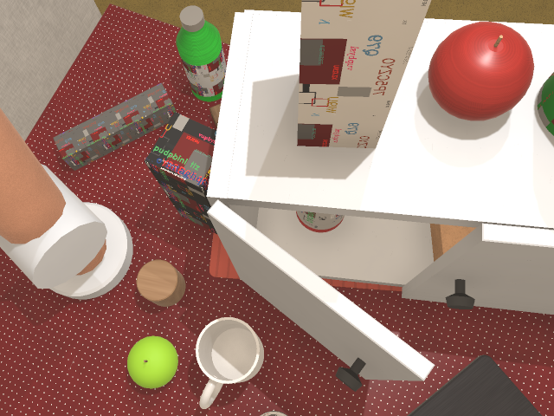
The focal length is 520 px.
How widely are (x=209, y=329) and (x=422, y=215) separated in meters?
0.300

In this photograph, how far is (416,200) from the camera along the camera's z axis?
16.35 inches

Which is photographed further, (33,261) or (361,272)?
(361,272)

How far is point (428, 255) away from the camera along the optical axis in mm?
693

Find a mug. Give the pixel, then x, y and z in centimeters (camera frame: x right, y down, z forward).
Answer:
[227, 355], at (-6.5, 19.2, 67.3)

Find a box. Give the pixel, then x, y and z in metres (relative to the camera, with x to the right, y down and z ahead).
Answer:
(184, 166), at (-0.097, -0.043, 0.541)

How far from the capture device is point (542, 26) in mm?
461

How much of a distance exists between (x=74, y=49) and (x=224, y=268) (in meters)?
0.495

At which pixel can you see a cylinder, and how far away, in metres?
(161,282), 0.651 metres

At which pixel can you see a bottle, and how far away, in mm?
[201,55], 683 mm

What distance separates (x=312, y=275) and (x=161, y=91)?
0.459 meters

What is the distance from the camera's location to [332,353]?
669 mm

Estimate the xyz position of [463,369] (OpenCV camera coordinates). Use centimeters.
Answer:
(23.1, 20.0, 66.0)

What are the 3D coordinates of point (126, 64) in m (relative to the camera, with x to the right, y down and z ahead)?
(-0.241, -0.230, 0.818)

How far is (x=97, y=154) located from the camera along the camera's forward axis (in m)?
0.757

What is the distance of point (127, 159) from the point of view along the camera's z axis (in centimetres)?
76.7

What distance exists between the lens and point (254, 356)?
0.672m

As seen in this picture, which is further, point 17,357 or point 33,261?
point 17,357

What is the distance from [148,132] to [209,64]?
14.9 centimetres

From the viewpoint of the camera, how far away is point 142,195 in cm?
74.9

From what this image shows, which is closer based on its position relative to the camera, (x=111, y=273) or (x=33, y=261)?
(x=33, y=261)
